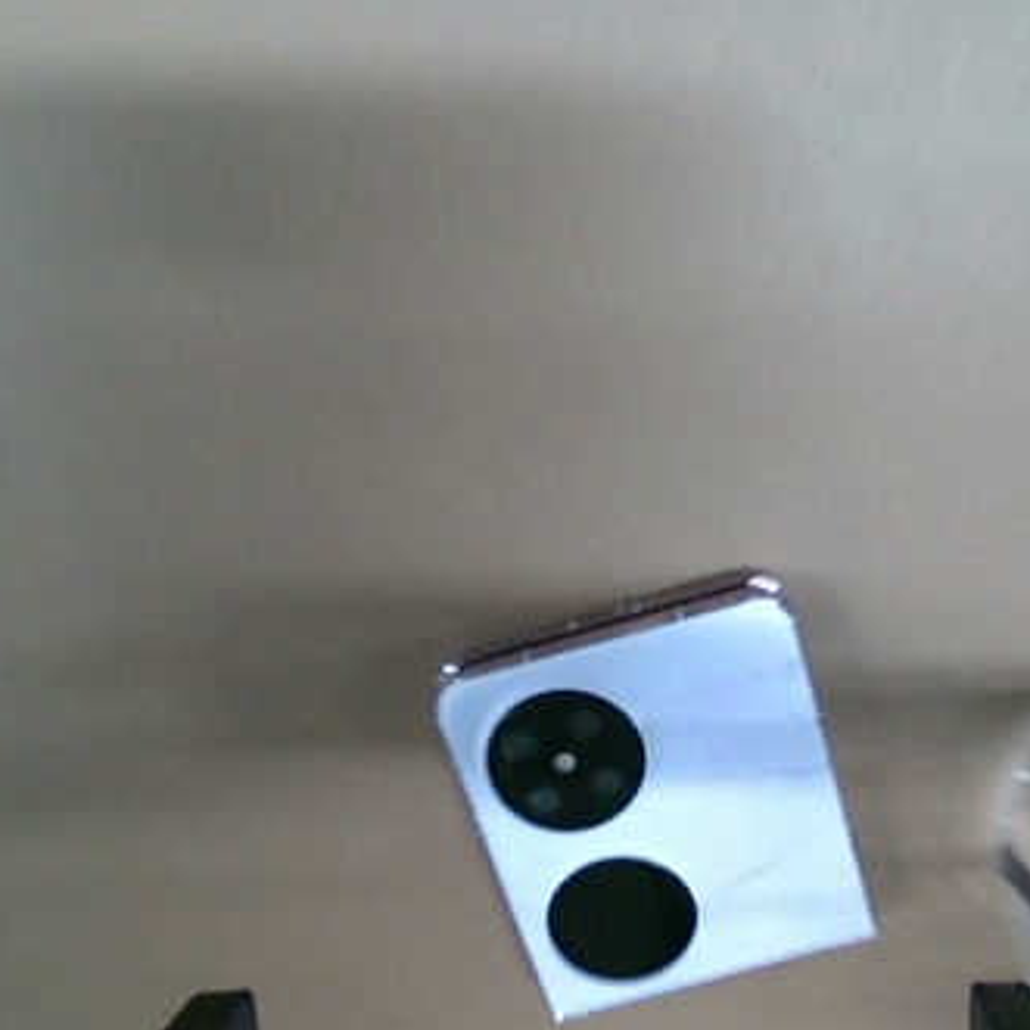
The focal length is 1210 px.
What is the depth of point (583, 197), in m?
0.222
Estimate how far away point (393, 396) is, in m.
0.232
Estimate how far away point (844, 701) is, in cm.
26.0
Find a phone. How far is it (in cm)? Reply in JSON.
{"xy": [642, 757], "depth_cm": 24.9}
